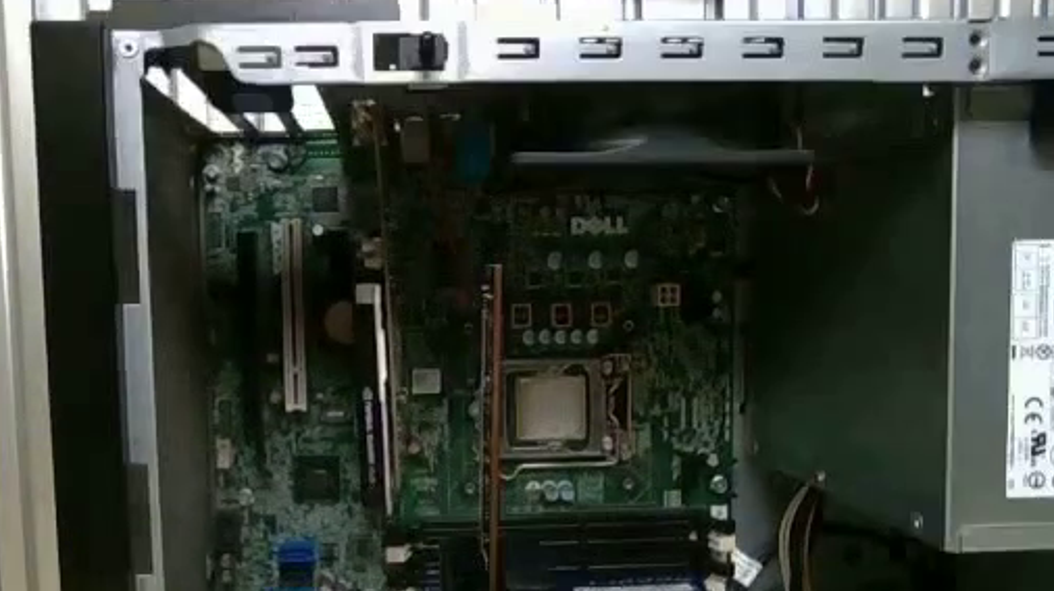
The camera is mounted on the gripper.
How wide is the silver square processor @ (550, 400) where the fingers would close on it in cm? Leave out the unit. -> 3.3
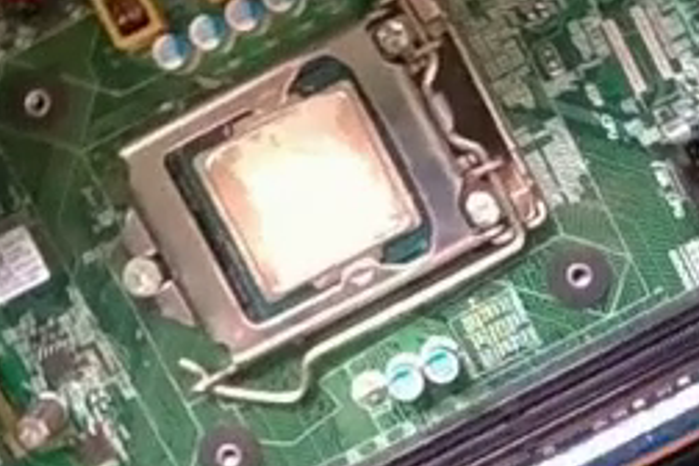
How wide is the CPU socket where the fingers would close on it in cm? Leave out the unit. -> 5.1
